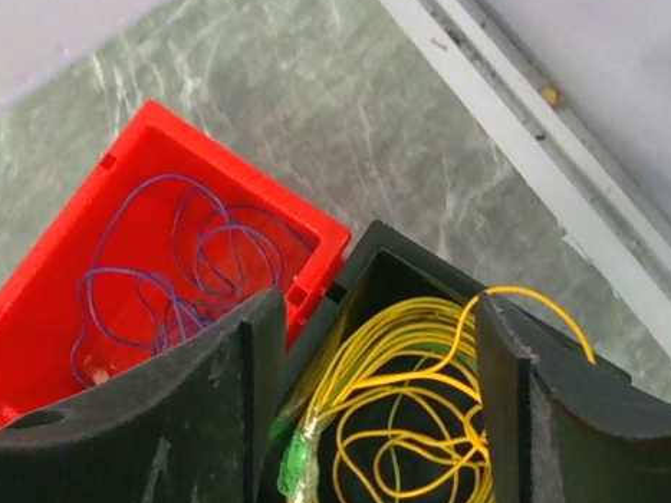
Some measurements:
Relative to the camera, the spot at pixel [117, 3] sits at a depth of 39.1 centimeters.
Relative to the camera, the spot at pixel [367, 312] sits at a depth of 28.4 centimeters.
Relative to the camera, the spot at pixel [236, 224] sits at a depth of 32.0 centimeters.
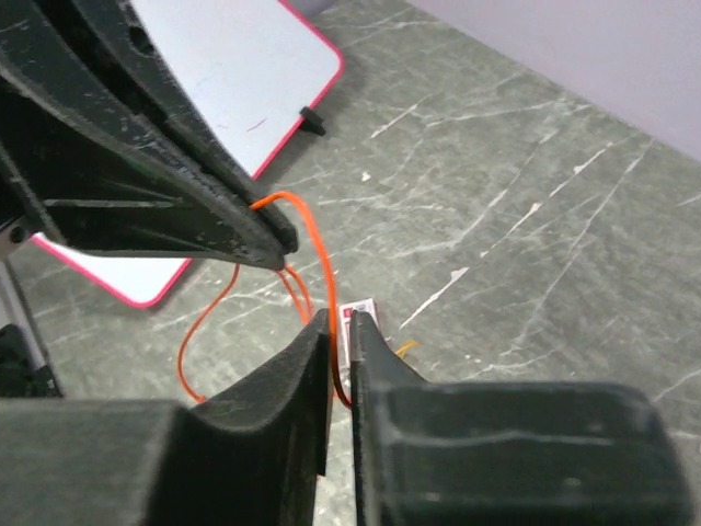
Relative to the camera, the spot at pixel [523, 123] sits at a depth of 59.1 centimeters.
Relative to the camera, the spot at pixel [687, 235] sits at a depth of 48.1 centimeters.
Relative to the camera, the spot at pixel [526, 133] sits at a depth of 58.4 centimeters.
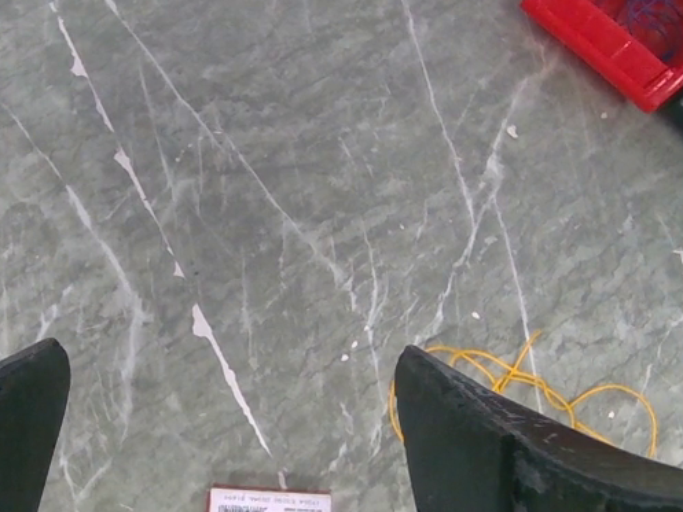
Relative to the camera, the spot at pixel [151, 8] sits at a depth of 41.1 centimeters.
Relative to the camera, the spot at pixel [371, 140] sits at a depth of 42.3 centimeters.
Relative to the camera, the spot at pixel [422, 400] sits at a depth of 12.7 centimeters.
